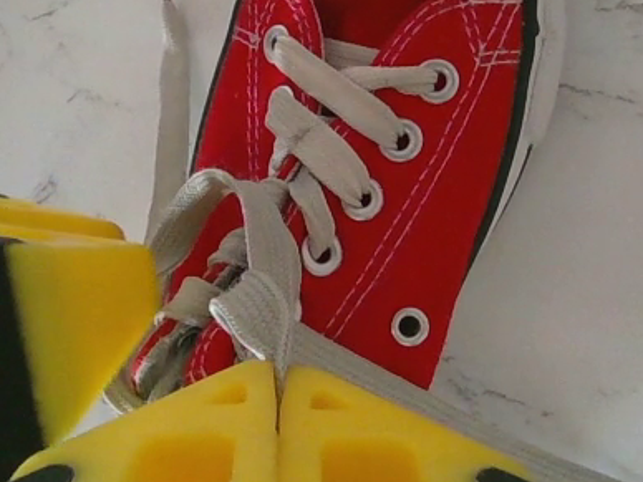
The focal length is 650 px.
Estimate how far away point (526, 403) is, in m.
0.16
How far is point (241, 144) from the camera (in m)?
0.17
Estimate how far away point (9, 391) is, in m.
0.10
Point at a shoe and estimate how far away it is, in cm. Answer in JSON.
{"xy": [383, 88], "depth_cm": 14.9}
